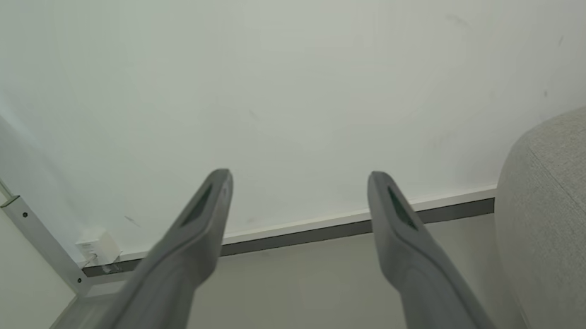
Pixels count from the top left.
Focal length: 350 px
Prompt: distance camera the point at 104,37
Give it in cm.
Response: 70

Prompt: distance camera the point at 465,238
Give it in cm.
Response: 72

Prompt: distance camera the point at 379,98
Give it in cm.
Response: 67

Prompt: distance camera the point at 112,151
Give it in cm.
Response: 85

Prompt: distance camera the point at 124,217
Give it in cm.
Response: 96

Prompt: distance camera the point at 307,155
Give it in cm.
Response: 76

